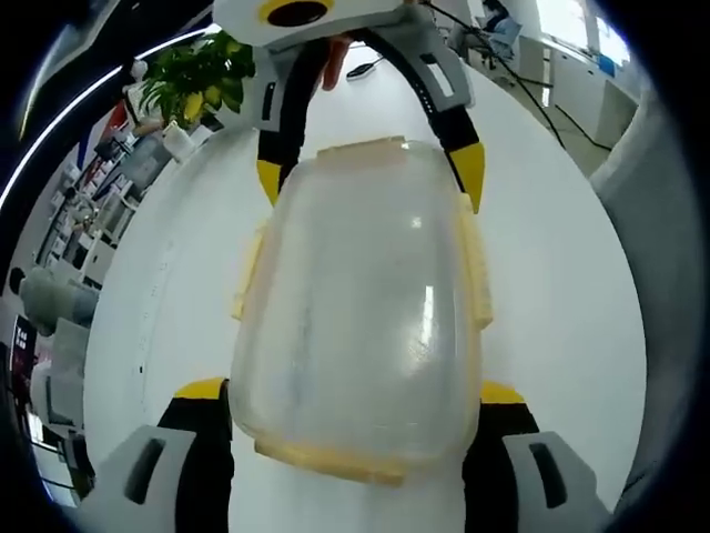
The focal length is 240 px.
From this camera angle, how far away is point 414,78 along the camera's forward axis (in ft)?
0.293

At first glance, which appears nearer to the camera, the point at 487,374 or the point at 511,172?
the point at 487,374

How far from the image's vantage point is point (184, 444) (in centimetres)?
4.4

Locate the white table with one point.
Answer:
[555,255]

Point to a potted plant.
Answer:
[200,78]

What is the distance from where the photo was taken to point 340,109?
0.341 metres

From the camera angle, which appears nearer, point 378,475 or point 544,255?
point 378,475

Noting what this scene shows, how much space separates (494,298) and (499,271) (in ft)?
0.071

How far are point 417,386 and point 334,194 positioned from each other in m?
0.100

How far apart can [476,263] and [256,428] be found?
11.7 centimetres

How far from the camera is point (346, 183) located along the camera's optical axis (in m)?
0.122

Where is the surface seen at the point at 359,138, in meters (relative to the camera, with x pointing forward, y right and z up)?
(0.272, 0.012, 0.180)

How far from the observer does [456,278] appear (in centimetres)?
8.8

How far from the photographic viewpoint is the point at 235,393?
0.087 meters

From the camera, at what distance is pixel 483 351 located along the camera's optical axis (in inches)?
5.09

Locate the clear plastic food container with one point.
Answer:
(361, 300)

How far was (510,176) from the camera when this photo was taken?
179 millimetres

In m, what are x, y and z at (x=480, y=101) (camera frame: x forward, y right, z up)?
(0.252, 0.206, 0.275)

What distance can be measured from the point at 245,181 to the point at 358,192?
0.275 m

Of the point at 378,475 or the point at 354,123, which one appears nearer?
the point at 378,475
